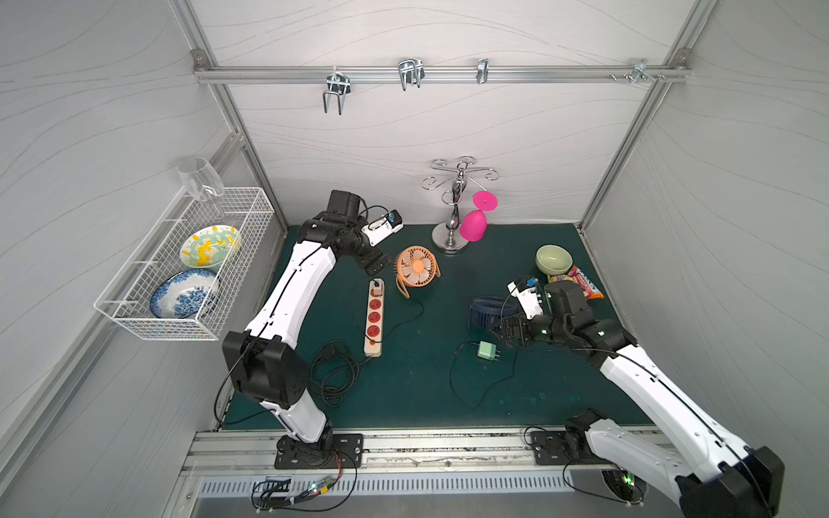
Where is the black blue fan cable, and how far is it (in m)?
(499, 381), 0.871 m
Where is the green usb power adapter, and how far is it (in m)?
(488, 350), 0.888 m
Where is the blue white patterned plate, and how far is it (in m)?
(181, 294), 0.639 m
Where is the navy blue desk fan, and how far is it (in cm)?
(482, 309), 88.9 cm
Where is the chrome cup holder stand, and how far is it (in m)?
(448, 238), 1.190 m
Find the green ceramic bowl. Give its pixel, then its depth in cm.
(552, 260), 109.2 cm
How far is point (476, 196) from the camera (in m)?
0.943
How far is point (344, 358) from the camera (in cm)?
87.9
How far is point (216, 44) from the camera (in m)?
0.802
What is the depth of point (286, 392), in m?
0.457
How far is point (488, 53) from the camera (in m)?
0.814
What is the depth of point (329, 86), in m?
0.803
